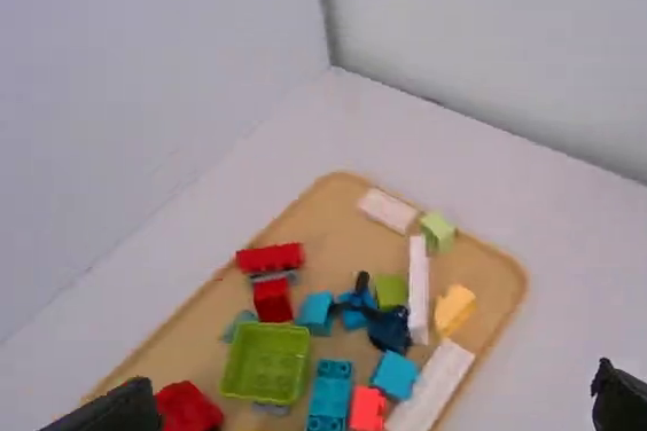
Relative to the car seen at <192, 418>, the small yellow block seen at <453, 307> is on the right in the image.
best vertical move in the frame to get closer to the car: down
the on-screen vertical direction for getting the small yellow block seen at <453, 307> to the car is down
